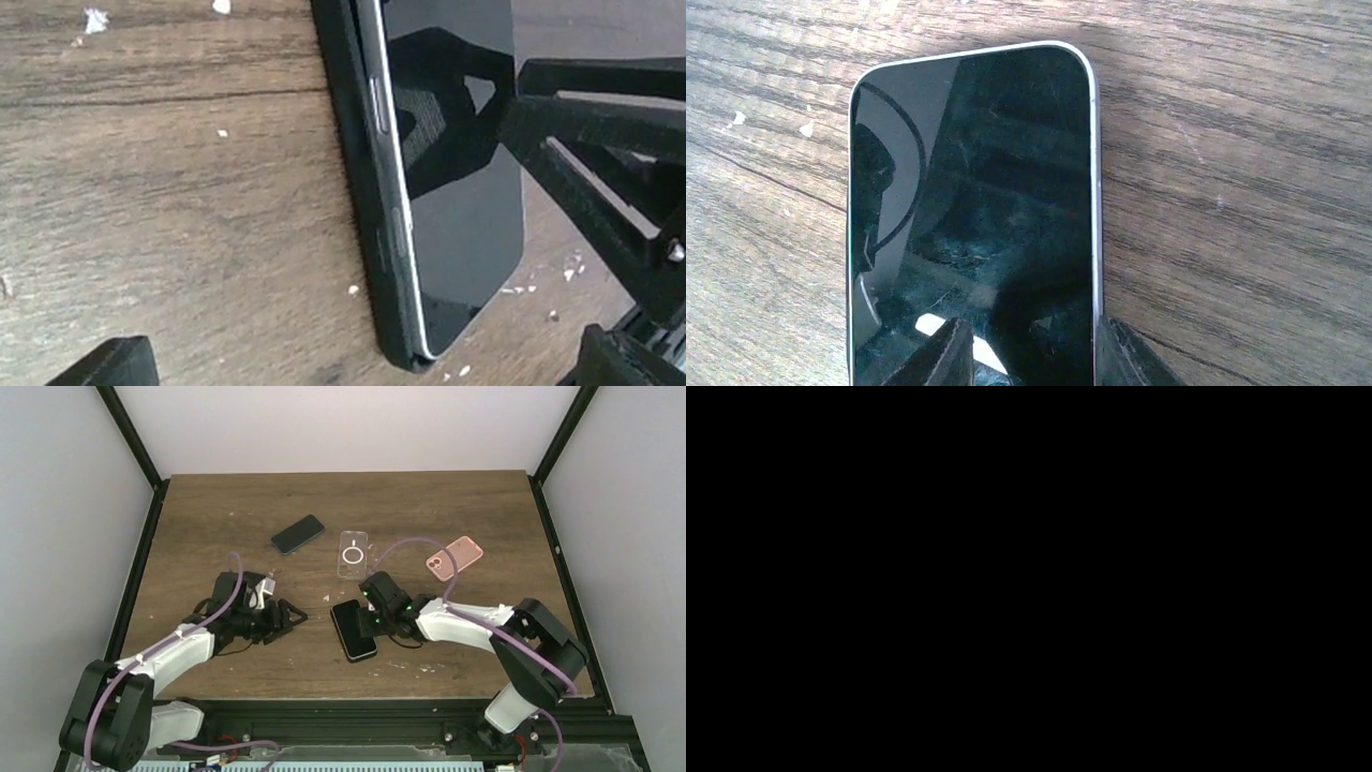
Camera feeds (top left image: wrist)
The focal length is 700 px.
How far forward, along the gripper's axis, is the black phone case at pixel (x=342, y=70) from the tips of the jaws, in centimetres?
10.7 cm
